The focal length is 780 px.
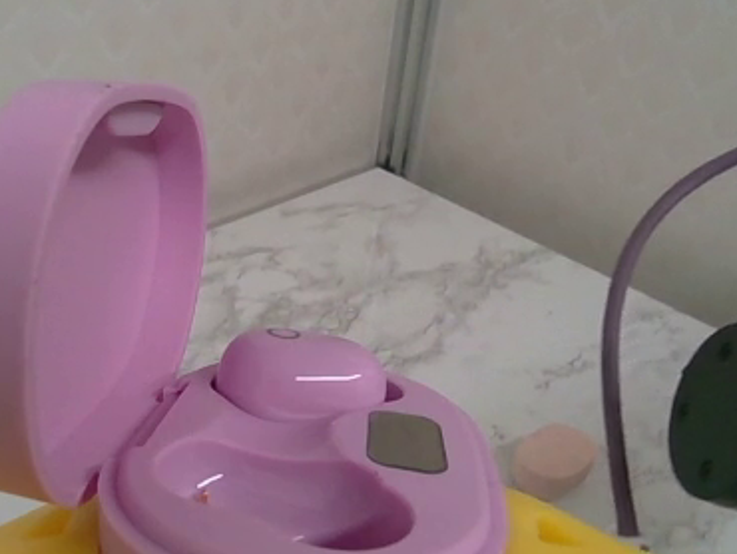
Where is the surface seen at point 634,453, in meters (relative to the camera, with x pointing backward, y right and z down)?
(-0.563, 0.186, 0.125)

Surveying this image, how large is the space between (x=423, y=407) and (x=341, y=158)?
0.844 meters

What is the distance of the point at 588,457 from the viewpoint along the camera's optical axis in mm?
517

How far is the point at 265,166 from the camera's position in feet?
2.720

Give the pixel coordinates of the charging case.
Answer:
(299, 545)

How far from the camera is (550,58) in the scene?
816mm

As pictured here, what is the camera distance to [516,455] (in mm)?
516

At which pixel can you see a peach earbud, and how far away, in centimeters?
[556,459], 51.1 centimeters

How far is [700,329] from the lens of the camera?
712mm

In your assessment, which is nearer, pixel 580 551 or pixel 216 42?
pixel 580 551

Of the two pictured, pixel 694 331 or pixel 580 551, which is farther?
pixel 694 331

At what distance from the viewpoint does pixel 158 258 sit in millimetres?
108

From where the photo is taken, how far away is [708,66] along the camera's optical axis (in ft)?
2.361

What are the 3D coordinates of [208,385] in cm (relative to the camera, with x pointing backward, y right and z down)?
(-9.5, -2.0, 1.3)

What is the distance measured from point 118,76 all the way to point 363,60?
1.056 feet

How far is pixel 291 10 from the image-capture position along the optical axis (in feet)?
2.471

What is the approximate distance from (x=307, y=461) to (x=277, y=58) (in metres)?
0.732

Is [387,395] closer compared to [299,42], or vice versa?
[387,395]
